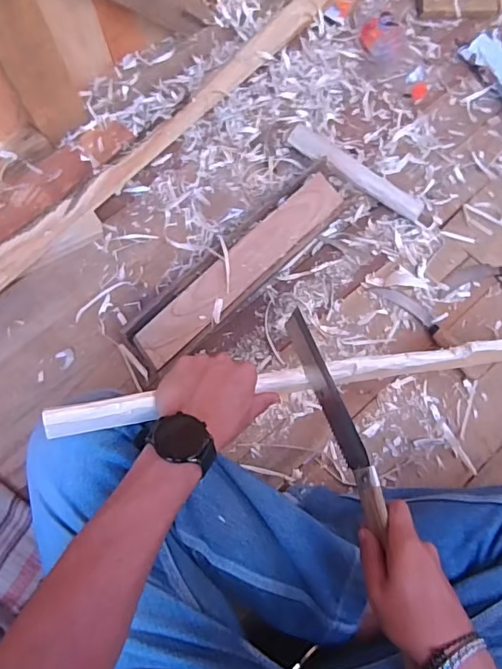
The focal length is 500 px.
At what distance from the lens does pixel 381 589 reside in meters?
0.39

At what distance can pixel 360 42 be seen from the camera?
0.97 metres

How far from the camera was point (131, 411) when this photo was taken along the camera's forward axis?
45.4 centimetres

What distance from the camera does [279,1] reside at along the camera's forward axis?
974mm

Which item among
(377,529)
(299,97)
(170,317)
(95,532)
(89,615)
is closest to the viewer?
(89,615)

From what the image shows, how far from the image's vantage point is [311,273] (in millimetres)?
801

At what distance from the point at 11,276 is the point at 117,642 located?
55.0 centimetres

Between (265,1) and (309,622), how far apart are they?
102.2 cm

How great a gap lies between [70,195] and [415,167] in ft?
1.86

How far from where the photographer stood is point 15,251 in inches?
29.24

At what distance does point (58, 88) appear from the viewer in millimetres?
815

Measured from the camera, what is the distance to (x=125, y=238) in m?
0.82

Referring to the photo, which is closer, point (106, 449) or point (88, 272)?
point (106, 449)

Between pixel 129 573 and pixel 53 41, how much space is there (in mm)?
738

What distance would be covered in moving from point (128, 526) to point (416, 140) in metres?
0.81

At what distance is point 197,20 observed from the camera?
0.93 m

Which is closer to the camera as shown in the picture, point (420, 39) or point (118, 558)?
point (118, 558)

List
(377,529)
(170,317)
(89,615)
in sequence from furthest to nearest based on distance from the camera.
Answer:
(170,317), (377,529), (89,615)

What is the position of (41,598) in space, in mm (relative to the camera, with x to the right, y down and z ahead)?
(-143, 182, 338)

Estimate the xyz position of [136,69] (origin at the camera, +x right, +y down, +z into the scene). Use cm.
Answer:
(-19.4, -44.9, 89.3)

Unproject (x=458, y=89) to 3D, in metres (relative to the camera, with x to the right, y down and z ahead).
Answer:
(0.379, -0.445, 0.940)

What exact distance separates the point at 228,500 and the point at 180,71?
77.0cm

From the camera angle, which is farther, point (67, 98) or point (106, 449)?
point (67, 98)
